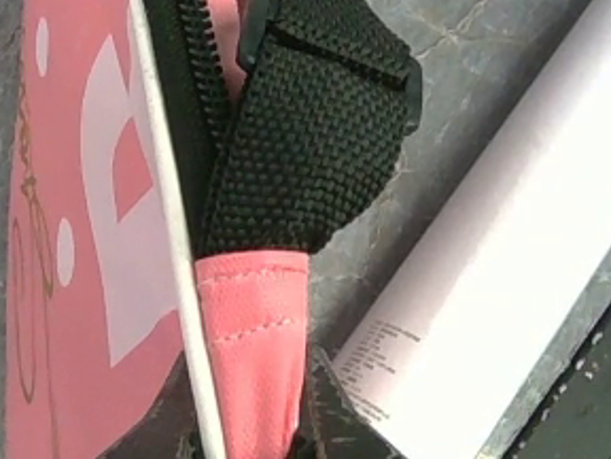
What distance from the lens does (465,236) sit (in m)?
0.325

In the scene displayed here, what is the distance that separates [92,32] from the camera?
0.502ft

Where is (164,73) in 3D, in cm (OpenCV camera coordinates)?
(-1.8, -2.0, 10.6)

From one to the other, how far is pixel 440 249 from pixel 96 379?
192 millimetres

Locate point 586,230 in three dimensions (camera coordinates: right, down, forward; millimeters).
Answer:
(109, 1, 330)

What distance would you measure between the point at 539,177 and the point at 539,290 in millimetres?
46

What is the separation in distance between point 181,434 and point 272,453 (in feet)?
0.043

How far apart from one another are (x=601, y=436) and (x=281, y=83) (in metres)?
0.325

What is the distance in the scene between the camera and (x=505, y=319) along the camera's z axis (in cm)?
31.0

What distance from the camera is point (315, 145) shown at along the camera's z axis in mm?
104

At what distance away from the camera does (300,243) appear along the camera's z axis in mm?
102

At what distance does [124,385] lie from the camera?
139 millimetres

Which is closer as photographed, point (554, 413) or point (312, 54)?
point (312, 54)

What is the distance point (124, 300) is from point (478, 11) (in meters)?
0.305

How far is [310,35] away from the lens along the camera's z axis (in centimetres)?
10.9

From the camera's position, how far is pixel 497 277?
0.314m

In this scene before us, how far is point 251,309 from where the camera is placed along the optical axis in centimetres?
9.8

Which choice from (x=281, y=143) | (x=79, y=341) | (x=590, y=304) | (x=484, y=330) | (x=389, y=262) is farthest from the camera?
(x=590, y=304)

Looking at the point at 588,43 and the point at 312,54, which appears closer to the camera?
the point at 312,54

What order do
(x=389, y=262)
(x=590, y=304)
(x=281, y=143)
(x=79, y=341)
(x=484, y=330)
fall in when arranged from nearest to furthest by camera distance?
(x=281, y=143), (x=79, y=341), (x=484, y=330), (x=389, y=262), (x=590, y=304)

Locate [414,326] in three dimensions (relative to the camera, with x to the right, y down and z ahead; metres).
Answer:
(0.039, 0.035, 0.304)

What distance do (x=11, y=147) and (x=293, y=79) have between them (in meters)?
0.251
